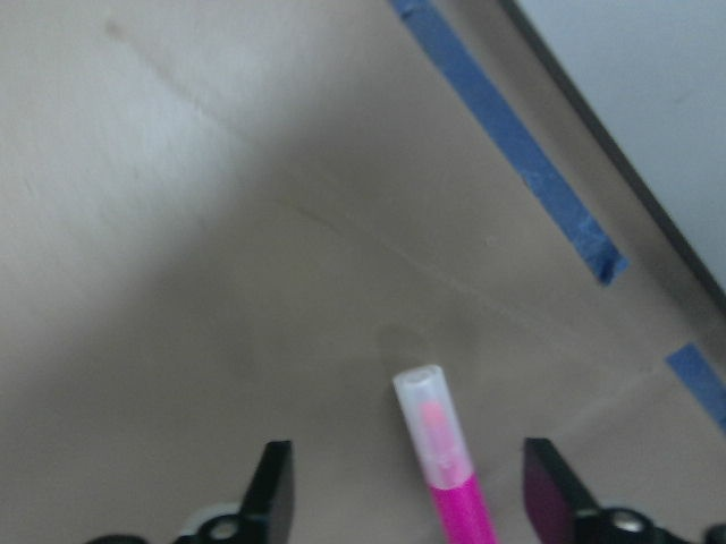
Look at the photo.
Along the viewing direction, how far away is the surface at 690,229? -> around 15.1 cm
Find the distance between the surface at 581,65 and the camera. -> around 14.6 cm
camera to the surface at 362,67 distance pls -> around 15.8 cm
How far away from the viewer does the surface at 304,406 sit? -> around 17.8 cm
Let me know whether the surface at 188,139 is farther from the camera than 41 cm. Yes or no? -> no
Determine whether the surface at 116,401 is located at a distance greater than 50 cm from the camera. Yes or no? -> no
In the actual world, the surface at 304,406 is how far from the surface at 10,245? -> around 11.1 cm
